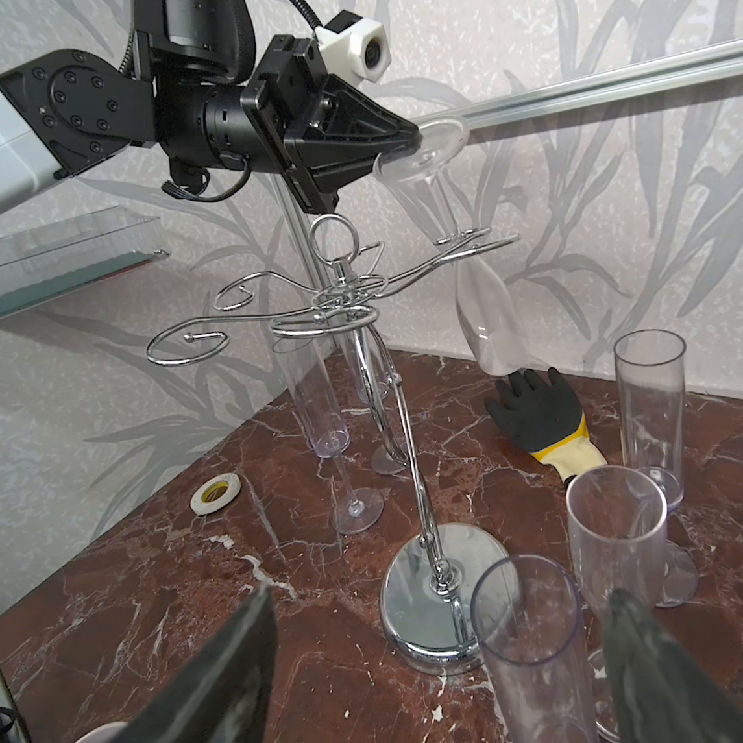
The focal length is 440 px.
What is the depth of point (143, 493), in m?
0.775
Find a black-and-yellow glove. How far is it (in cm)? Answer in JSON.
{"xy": [538, 414], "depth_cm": 60.7}
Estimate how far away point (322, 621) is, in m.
0.469
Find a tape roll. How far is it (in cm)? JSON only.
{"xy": [218, 492], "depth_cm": 68.2}
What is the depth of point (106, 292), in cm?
70.2
